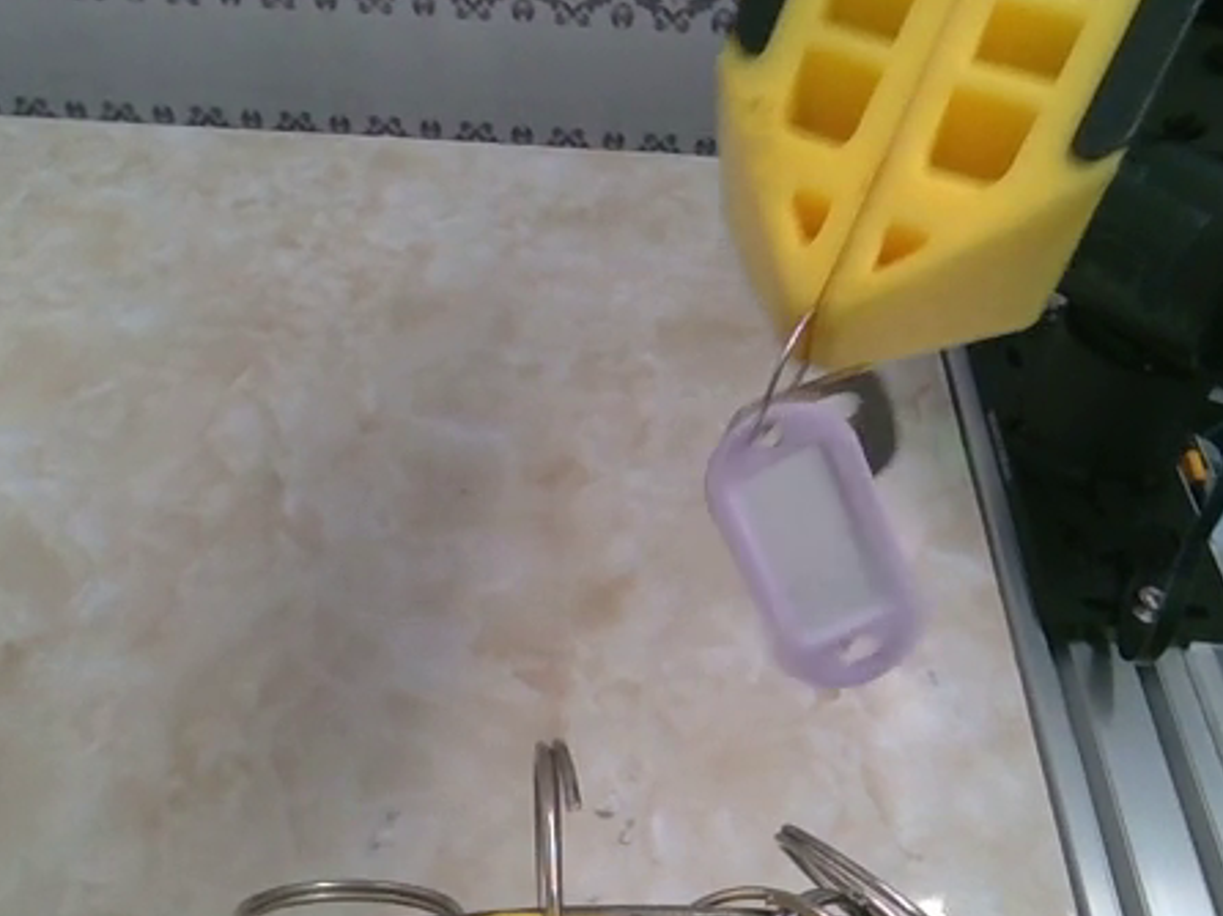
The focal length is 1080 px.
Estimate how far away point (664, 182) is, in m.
0.594
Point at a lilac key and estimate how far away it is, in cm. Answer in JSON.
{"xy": [793, 497], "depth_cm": 14.7}
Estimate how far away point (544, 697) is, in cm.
37.3
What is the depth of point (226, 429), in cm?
45.9
